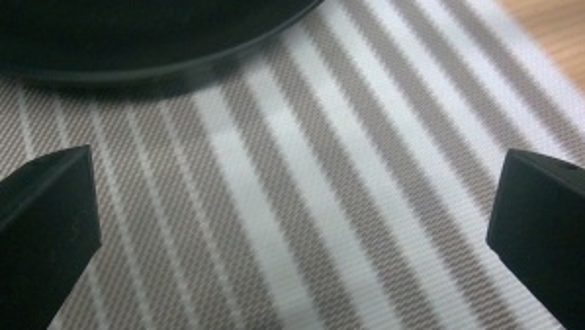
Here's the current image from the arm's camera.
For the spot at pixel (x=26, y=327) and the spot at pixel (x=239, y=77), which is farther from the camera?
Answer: the spot at pixel (x=239, y=77)
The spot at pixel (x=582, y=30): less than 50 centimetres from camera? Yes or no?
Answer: yes
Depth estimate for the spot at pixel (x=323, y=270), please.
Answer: 13.9 centimetres
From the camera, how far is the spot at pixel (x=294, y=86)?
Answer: 17.1 centimetres
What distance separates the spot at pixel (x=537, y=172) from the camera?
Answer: 8.1 centimetres
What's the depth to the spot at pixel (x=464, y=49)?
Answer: 18.9 centimetres
